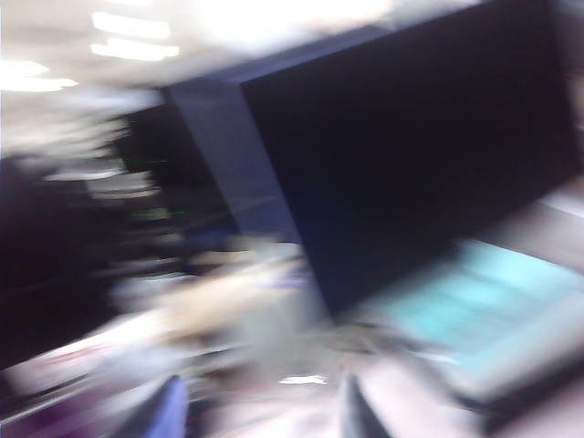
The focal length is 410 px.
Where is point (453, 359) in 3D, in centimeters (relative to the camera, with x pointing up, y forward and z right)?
(-17.2, 51.5, 19.1)

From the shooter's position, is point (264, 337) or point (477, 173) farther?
point (264, 337)

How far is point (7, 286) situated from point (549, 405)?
785 millimetres

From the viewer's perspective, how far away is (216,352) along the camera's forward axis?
2.410 ft

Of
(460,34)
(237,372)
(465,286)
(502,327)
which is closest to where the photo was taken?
(460,34)

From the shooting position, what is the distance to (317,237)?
18.71 inches

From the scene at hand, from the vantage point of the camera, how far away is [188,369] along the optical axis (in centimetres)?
73.2

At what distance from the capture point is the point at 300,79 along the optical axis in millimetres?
427

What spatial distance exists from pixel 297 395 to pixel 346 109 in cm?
47.3

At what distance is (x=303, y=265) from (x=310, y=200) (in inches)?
3.01

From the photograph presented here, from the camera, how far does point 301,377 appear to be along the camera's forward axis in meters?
0.709

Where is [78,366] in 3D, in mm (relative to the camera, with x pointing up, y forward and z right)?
(-237, 675, -359)

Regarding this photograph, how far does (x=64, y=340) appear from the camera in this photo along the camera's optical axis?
69.4 cm

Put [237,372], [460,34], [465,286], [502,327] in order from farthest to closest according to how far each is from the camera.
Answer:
[237,372], [465,286], [502,327], [460,34]

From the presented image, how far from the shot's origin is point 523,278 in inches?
24.43

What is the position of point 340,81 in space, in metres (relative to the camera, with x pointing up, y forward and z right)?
(0.147, 0.441, 0.044)

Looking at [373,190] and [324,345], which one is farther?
[324,345]

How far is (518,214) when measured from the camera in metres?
0.560

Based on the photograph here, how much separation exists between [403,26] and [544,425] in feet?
1.634

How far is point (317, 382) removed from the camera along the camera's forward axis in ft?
2.271

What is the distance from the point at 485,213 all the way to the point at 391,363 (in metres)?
0.300

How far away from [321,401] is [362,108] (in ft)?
1.499

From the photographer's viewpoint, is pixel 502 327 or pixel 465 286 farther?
pixel 465 286
